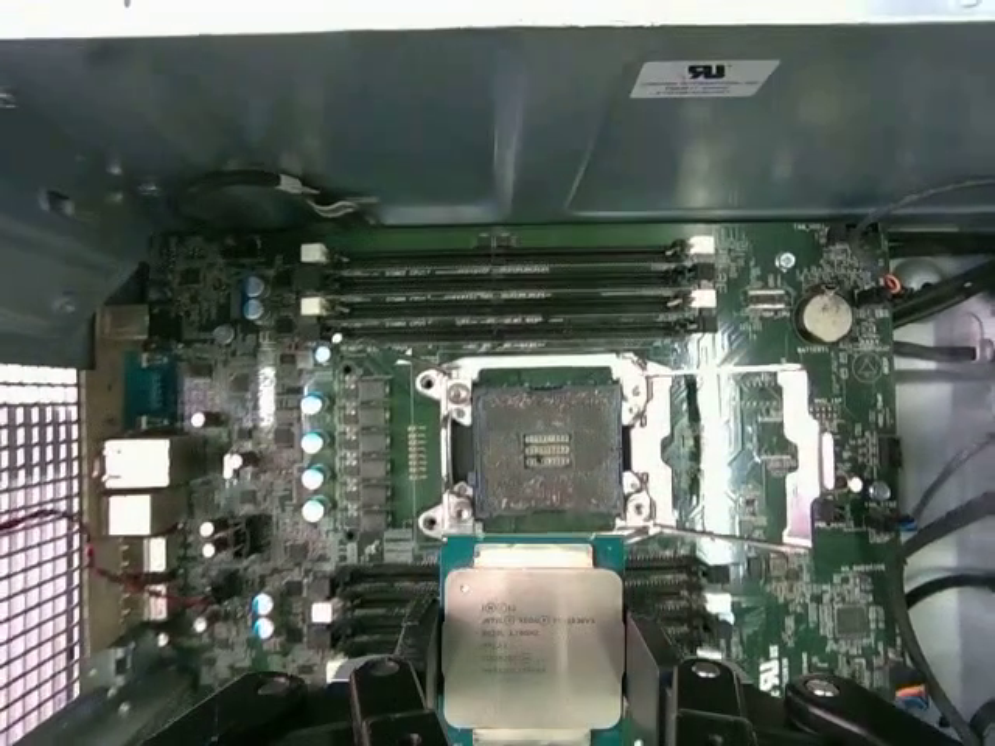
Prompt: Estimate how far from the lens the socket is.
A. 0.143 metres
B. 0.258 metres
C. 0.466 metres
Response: B

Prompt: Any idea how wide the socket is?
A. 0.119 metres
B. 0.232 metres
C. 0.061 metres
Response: C

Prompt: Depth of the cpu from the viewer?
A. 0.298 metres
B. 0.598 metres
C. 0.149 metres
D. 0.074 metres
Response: C

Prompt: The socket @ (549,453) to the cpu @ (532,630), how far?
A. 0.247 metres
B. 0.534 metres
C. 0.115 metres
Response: C

